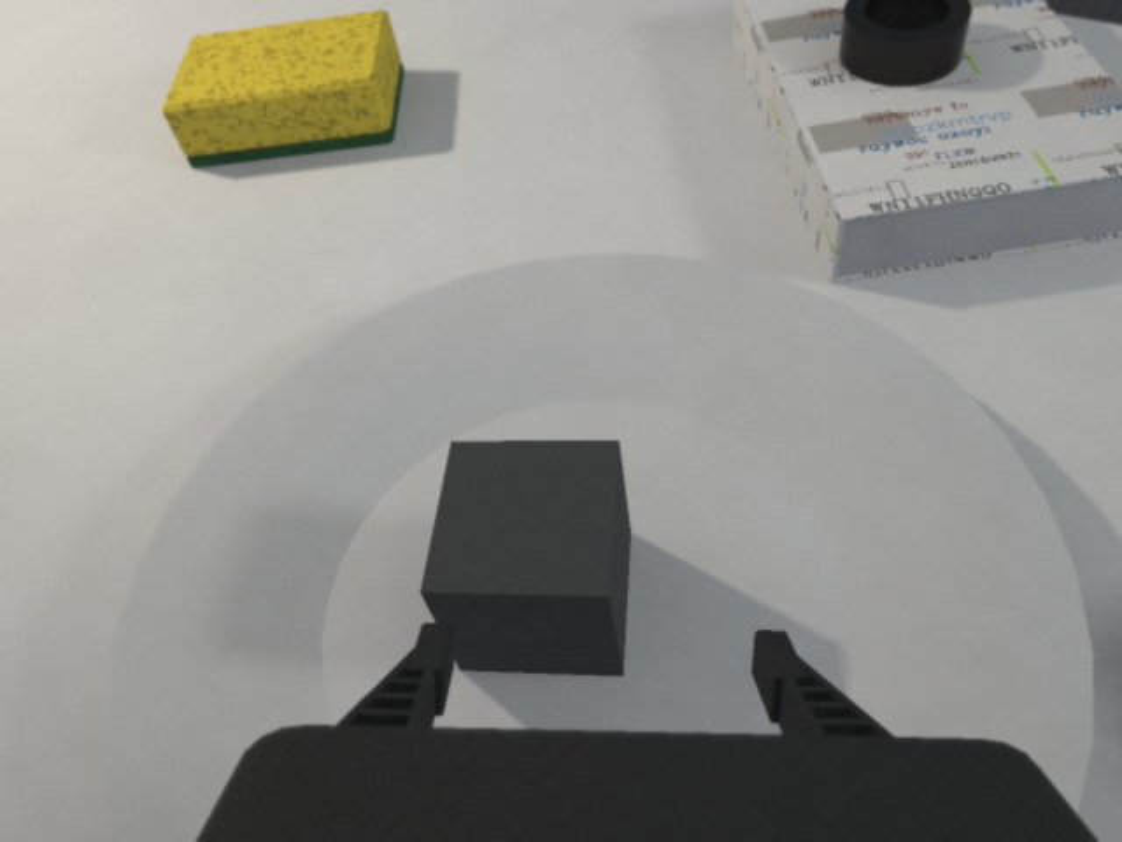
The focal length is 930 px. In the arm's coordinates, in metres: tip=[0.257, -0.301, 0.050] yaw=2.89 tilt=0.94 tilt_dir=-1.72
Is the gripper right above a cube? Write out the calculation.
Cube: at (532, 556)
Going straight down, the gripper lands at: (634, 793)
Offset right in the image ≈ -0.020 m
Offset up in the image ≈ 0.043 m
Image right, in the arm's axes = (cos(yaw), sin(yaw)) = (cos(2.89), sin(2.89)) = (-0.969, 0.249)
Image up, in the arm's axes = (-sin(yaw), cos(yaw)) = (-0.249, -0.969)
Move = offset right · image right + offset up · image up = -0.020 · (-0.969, 0.249) + 0.043 · (-0.249, -0.969) = (0.009, -0.047) m
New position = tip + move = (0.257, -0.301) + (0.009, -0.047) = (0.266, -0.348) m
Distance to move = √(0.009² + (-0.047)²) = 0.048 m
Lined up (within 0.02 m)? 0.048 ≥ 0.02, so no
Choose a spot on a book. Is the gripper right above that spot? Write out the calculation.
Book: at (938, 142)
Going straight down, the gripper lands at: (634, 793)
Offset right in the image ≈ 0.122 m
Offset up in the image ≈ 0.220 m
Image right, in the arm's axes = (cos(yaw), sin(yaw)) = (cos(2.89), sin(2.89)) = (-0.969, 0.249)
Image up, in the arm's axes = (-sin(yaw), cos(yaw)) = (-0.249, -0.969)
Move = offset right · image right + offset up · image up = 0.122 · (-0.969, 0.249) + 0.220 · (-0.249, -0.969) = (-0.173, -0.183) m
New position = tip + move = (0.257, -0.301) + (-0.173, -0.183) = (0.084, -0.484) m
Distance to move = √((-0.173)² + (-0.183)²) = 0.252 m
Lined up (within 0.02 m)? 0.252 ≥ 0.02, so no
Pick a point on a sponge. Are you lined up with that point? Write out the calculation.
Sponge: at (286, 90)
Going straight down, the gripper lands at: (634, 793)
Offset right in the image ≈ -0.143 m
Offset up in the image ≈ 0.302 m
Image right, in the arm's axes = (cos(yaw), sin(yaw)) = (cos(2.89), sin(2.89)) = (-0.969, 0.249)
Image up, in the arm's axes = (-sin(yaw), cos(yaw)) = (-0.249, -0.969)
Move = offset right · image right + offset up · image up = -0.143 · (-0.969, 0.249) + 0.302 · (-0.249, -0.969) = (0.063, -0.328) m
New position = tip + move = (0.257, -0.301) + (0.063, -0.328) = (0.320, -0.629) m
Distance to move = √(0.063² + (-0.328)²) = 0.334 m
Lined up (within 0.02 m)? 0.334 ≥ 0.02, so no
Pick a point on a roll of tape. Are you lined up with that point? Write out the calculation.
Roll of tape: at (903, 49)
Going straight down, the gripper lands at: (634, 793)
Offset right in the image ≈ 0.115 m
Offset up in the image ≈ 0.259 m
Image right, in the arm's axes = (cos(yaw), sin(yaw)) = (cos(2.89), sin(2.89)) = (-0.969, 0.249)
Image up, in the arm's axes = (-sin(yaw), cos(yaw)) = (-0.249, -0.969)
Move = offset right · image right + offset up · image up = 0.115 · (-0.969, 0.249) + 0.259 · (-0.249, -0.969) = (-0.176, -0.222) m
New position = tip + move = (0.257, -0.301) + (-0.176, -0.222) = (0.081, -0.523) m
Distance to move = √((-0.176)² + (-0.222)²) = 0.283 m
Lined up (within 0.02 m)? 0.283 ≥ 0.02, so no
